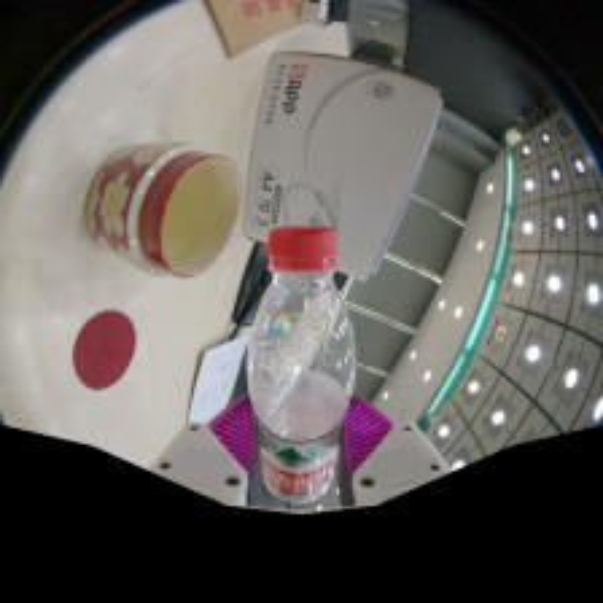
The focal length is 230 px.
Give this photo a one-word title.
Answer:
Bottle
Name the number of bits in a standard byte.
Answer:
Eight bits
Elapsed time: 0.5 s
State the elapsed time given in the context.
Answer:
0.5 s
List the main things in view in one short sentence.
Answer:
A plastic bottle with a red cap, a floral cup, a dark red disc, a white box with printing and some paper are in view.
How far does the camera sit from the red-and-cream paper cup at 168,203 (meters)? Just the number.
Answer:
0.09
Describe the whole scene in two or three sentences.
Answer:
A gripper with purple ribbed fingers holds a clear plastic bottle above a pale table. A red and cream floral cup, a round dark red disc and a white printed box are on the table. To the right, a ceiling with many small lights curves through the wide-angle view.
